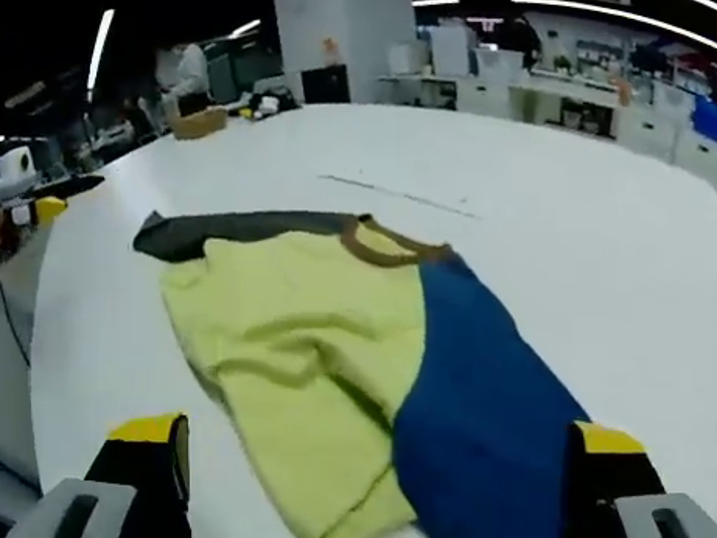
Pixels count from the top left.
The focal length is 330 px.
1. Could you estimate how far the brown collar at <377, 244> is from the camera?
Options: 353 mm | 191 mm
353 mm
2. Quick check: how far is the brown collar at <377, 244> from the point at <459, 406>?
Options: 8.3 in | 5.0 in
8.3 in
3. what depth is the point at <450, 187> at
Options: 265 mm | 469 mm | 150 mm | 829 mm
469 mm
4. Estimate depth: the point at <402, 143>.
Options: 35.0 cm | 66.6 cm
66.6 cm
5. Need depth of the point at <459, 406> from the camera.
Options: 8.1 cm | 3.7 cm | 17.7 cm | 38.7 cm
17.7 cm
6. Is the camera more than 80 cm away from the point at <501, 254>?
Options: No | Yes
No
